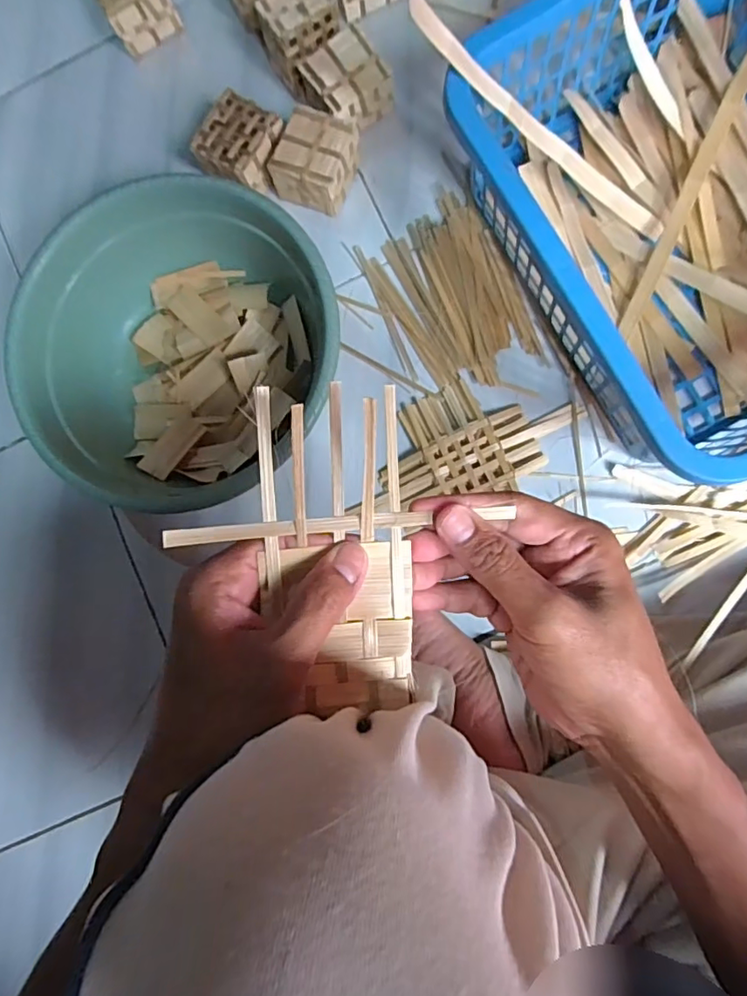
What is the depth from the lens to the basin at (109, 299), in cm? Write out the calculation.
Edge pixels: (170, 174), (170, 514)
True size across the view ≈ 33.5 cm
Size in the image = 514 - 174 = 340 px
Focal length ≈ 540 px
Distance = focal length × true size / size in the image = 540 × 33.5 / 340 = 53.2 cm
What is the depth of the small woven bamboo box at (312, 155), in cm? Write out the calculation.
Edge pixels: (329, 115), (296, 204)
True size across the view ≈ 9.8 cm
Size in the image = √((329 - 296)² + (204 - 115)²) = 95 px
Distance = focal length × true size / size in the image = 540 × 9.8 / 95 = 55.7 cm
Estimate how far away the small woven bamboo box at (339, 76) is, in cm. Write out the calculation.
Edge pixels: (319, 47), (379, 120)
True size across the view ≈ 9.7 cm
Size in the image = √((379 - 319)² + (120 - 47)²) = 94 px
Distance = focal length × true size / size in the image = 540 × 9.7 / 94 = 55.7 cm
